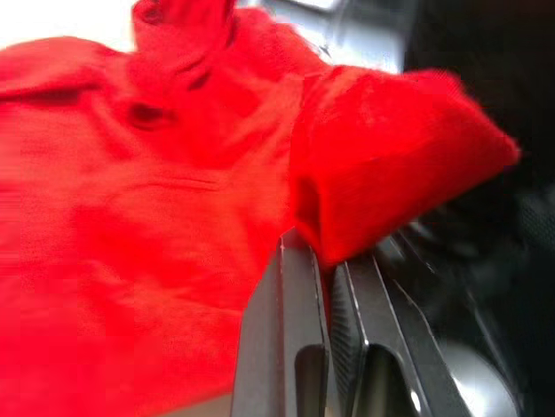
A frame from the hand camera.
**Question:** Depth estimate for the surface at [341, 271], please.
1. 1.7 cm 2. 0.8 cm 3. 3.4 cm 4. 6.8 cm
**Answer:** 4. 6.8 cm

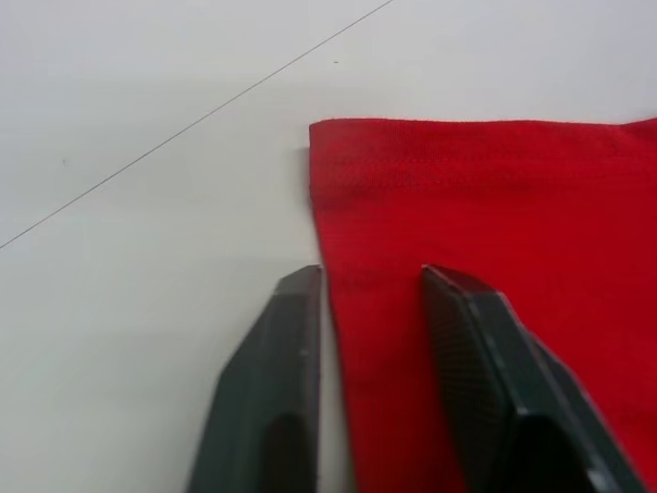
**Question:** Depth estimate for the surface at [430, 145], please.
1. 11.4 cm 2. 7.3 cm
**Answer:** 1. 11.4 cm

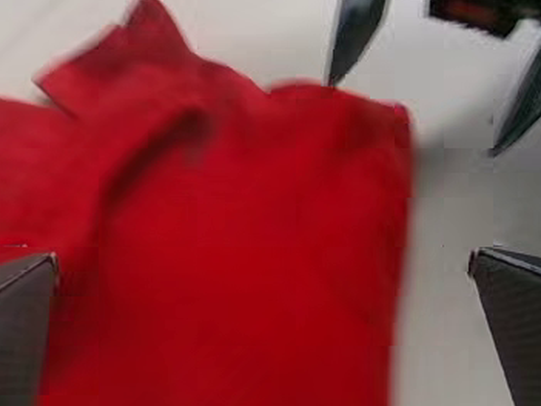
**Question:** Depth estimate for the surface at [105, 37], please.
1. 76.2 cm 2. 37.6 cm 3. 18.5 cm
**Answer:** 2. 37.6 cm

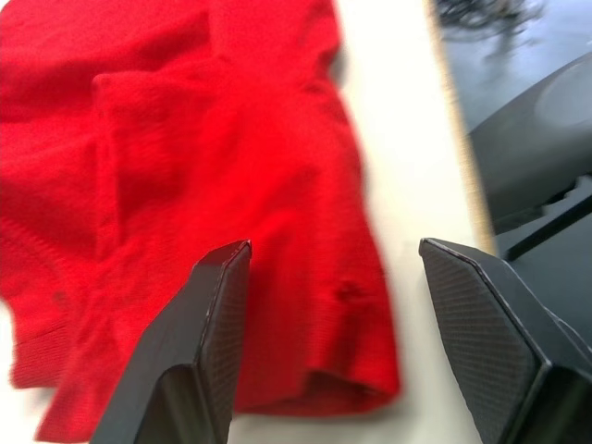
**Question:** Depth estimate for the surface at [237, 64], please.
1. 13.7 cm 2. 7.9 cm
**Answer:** 1. 13.7 cm

